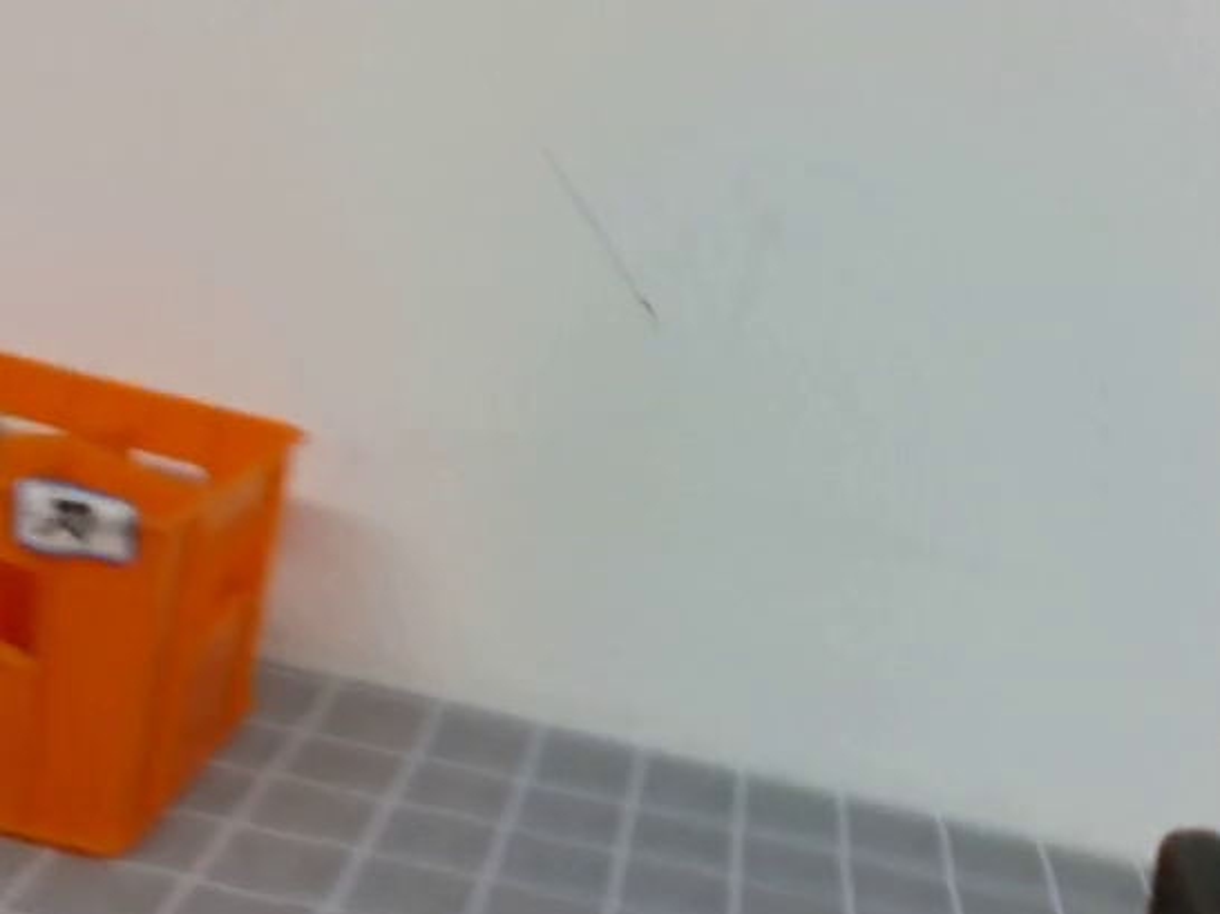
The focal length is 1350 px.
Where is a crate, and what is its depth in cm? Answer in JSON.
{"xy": [112, 649], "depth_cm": 44.4}
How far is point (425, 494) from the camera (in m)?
0.61
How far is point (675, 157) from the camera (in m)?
0.55
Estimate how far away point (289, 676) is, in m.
0.62
